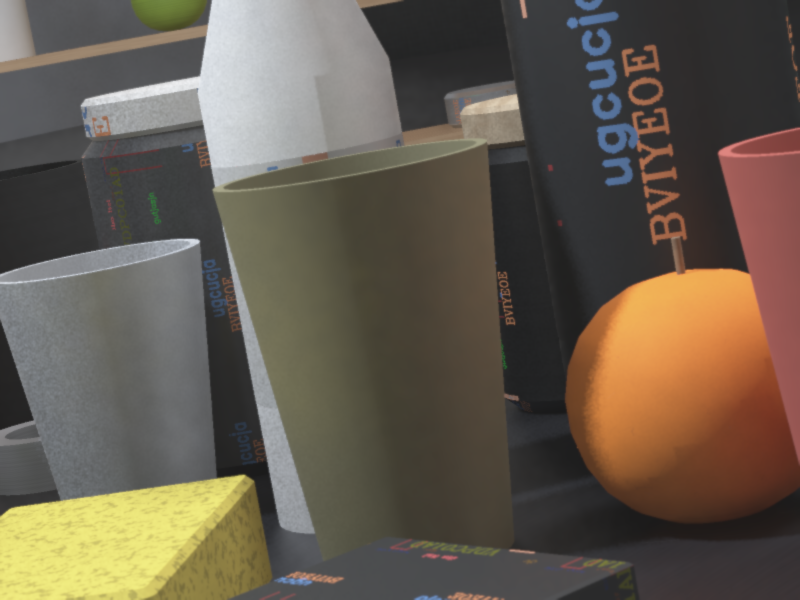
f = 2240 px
### i need the depth for the spot at pixel (x=354, y=208)
Options: 395 millimetres | 587 millimetres
587 millimetres

### i need the depth for the cup at (x=382, y=339)
Options: 890 millimetres | 595 millimetres | 1330 millimetres
595 millimetres

### i need the depth for the spot at pixel (x=481, y=172)
Options: 145 millimetres | 298 millimetres | 609 millimetres | 1248 millimetres
609 millimetres

### i need the depth for the spot at pixel (x=2, y=252)
Options: 1922 millimetres | 968 millimetres | 687 millimetres | 1364 millimetres
968 millimetres

### i need the depth for the spot at pixel (x=441, y=107)
Options: 6039 millimetres | 2835 millimetres
2835 millimetres

### i need the depth for the spot at pixel (x=681, y=299)
Options: 1050 millimetres | 3263 millimetres | 596 millimetres | 1851 millimetres
596 millimetres

### Which one's further back, the spot at pixel (x=641, y=472) or the spot at pixel (x=146, y=212)?
Options: the spot at pixel (x=146, y=212) | the spot at pixel (x=641, y=472)
the spot at pixel (x=146, y=212)

### How far is the cup at (x=382, y=339) to the spot at pixel (x=481, y=172)?
Options: 25 millimetres | 55 millimetres | 118 millimetres
55 millimetres

